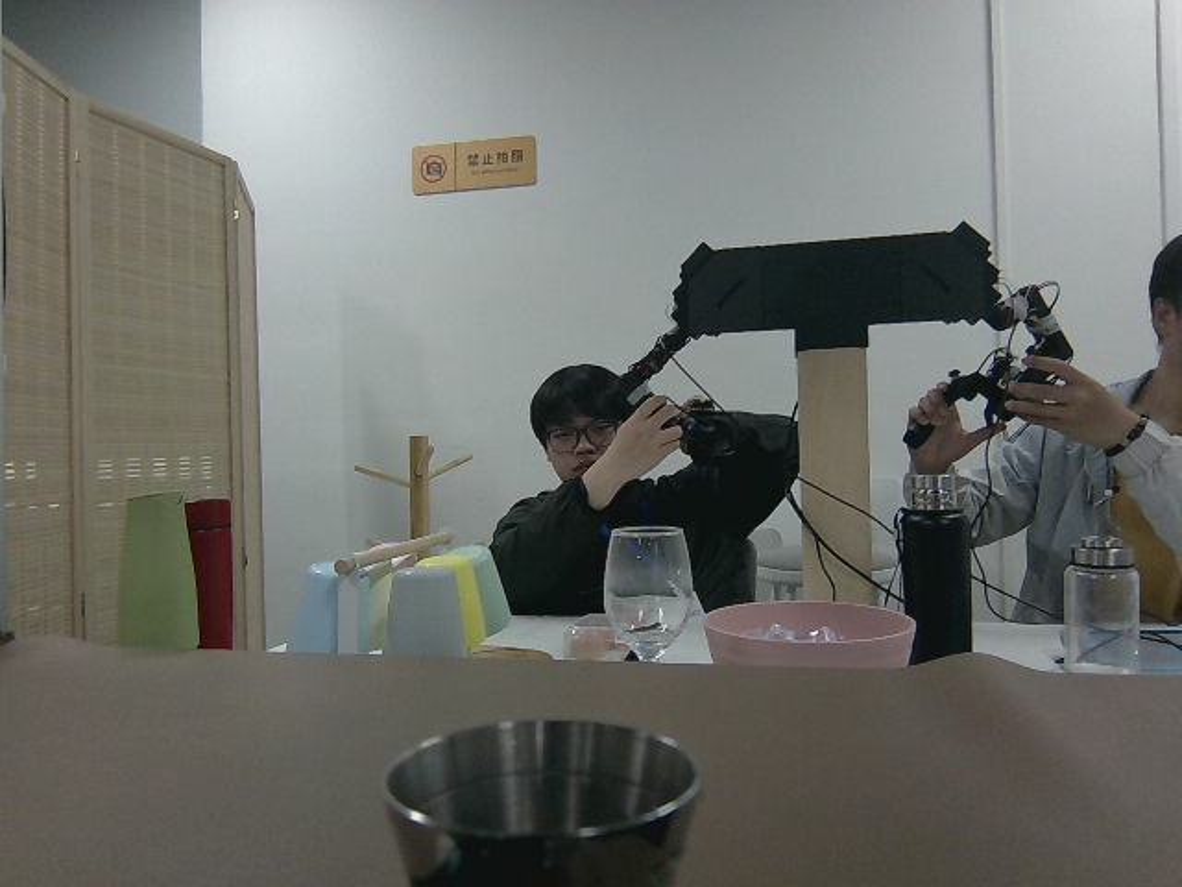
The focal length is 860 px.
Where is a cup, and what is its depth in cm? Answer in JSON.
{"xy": [510, 802], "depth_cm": 23.9}
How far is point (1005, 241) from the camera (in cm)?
234.9
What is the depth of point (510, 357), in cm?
262.4
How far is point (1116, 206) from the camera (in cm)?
229.4
